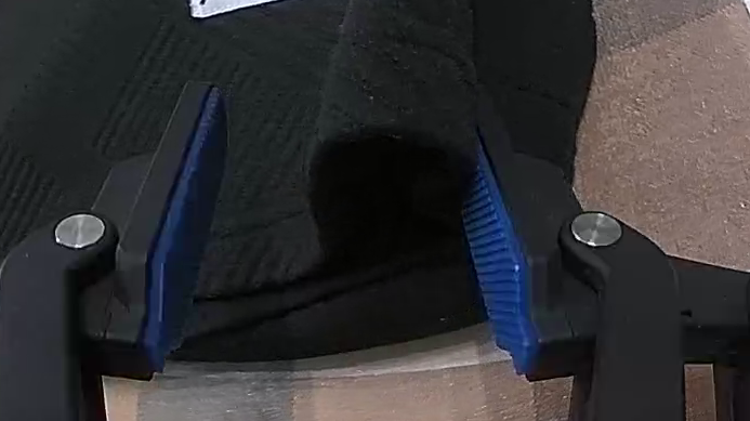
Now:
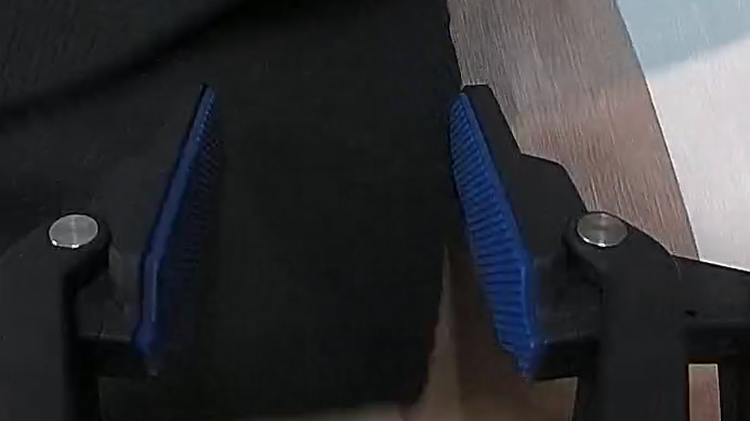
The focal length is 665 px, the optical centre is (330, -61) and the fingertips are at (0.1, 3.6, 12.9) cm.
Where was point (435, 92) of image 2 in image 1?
[561, 26]
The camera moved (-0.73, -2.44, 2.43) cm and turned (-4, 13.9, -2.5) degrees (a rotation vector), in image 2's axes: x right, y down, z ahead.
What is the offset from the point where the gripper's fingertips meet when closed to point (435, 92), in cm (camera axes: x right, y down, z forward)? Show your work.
In image 1: (561, 26)
Lens distortion: small
Corrected for the turn = (561, 26) rotated by (4, -13.9, 2.5) degrees = (387, -18)
Parallax in y = -18 - 92 = -110 px
Pixels from centre = -18 - (-61) = 43 px
Depth = (focal length * move down - pixels from centre * move ahead) / parallax = (665 * (-2.44) - 43 * 2.43) / (-110) = (-1622.6 - 104.49) / (-110) = -1727.09 / (-110) = 15.7 cm
Right of the camera = (x - centre x) * depth / focal length = (435 - 330) * 15.7 / 665 = 2.5 cm
Down from the camera = (y - centre y) * depth / focal length = (92 - (-61)) * 15.7 / 665 = 3.6 cm
Offset = (right, down, depth) - fingertips = (2.5, 3.6, 15.7) - (0.1, 3.6, 12.9) = (2.4, 0.0, 2.8) cm
Between the fingers? no
